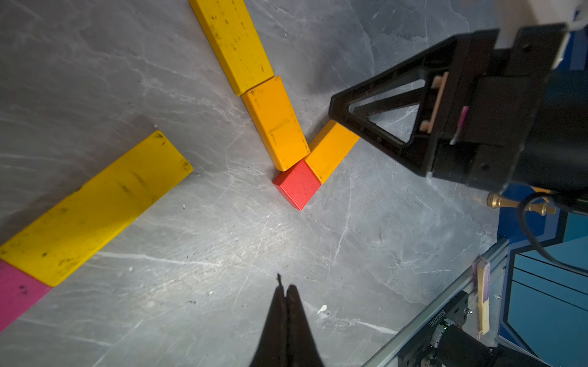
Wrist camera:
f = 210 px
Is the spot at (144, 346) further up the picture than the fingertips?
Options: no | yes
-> no
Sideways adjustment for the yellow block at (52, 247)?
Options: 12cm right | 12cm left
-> 12cm left
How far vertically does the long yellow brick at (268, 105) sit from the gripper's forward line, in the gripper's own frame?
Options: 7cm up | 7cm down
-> 7cm up
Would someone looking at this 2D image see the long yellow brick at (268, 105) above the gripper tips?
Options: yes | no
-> yes
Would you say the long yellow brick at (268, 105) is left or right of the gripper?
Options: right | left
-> left
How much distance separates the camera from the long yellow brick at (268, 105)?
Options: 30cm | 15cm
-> 15cm
